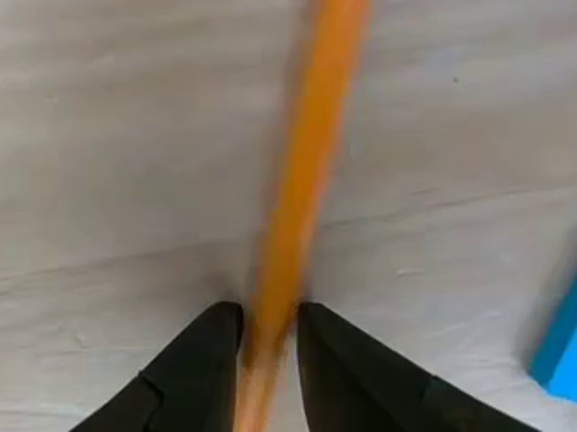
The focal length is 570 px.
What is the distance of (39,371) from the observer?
0.087m

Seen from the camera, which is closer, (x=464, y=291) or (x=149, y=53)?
(x=149, y=53)

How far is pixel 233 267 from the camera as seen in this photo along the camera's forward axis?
0.275 ft

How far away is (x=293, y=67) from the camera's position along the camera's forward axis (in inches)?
2.80

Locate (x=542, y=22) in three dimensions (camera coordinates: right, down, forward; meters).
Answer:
(0.031, -0.024, 0.076)

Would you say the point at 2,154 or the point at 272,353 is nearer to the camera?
the point at 2,154

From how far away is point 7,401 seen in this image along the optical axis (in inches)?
3.53

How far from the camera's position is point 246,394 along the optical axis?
0.097m

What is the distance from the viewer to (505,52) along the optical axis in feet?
0.249

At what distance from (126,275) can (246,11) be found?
39 millimetres

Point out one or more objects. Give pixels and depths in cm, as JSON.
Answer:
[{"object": "pencil", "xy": [314, 164], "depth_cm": 7.8}]

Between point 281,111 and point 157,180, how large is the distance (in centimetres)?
1.8

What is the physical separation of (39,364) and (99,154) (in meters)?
0.038

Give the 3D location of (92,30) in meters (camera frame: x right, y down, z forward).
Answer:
(-0.023, -0.022, 0.064)

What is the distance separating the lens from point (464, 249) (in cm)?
8.8

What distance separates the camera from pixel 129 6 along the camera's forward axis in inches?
2.51

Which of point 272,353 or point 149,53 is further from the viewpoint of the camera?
point 272,353
